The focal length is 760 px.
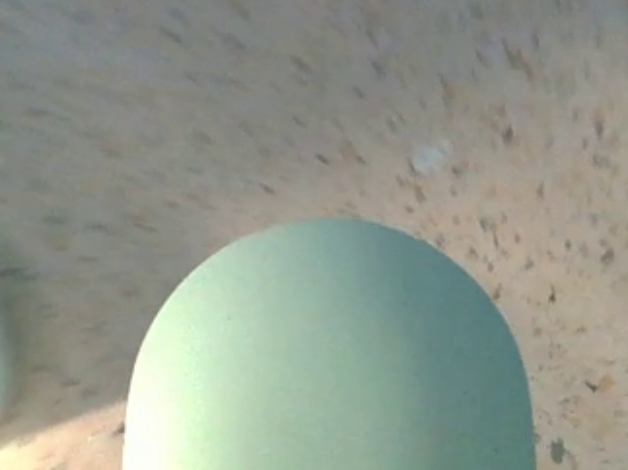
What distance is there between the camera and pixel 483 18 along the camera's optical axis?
189mm

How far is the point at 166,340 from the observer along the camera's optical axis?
0.073 metres

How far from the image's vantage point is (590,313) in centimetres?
16.8

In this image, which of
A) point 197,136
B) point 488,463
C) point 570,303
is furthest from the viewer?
point 197,136

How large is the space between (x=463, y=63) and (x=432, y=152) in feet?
0.079

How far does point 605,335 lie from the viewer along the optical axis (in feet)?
0.545

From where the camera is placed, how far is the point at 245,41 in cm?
19.5

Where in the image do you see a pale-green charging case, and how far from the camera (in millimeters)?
(327,465), 69 millimeters

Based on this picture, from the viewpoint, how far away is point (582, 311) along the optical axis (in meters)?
0.168

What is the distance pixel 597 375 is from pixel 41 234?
135 millimetres

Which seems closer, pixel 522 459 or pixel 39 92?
pixel 522 459

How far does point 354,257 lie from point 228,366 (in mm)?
16

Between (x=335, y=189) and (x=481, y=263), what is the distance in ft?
0.126

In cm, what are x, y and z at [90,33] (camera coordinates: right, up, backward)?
(-5.8, 5.2, -20.1)

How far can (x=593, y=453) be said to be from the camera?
160 mm

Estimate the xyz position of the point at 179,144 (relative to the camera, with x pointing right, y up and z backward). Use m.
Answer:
(-0.033, 0.022, -0.190)

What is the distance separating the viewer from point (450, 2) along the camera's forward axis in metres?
0.191

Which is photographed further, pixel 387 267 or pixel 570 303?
pixel 570 303
